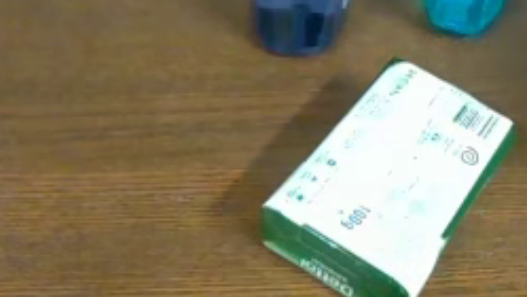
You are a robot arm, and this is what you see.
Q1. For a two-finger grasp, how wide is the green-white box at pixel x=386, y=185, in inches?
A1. My estimate is 2.1 in.

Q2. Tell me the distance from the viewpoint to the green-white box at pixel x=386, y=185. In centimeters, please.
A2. 23.3 cm from the camera.

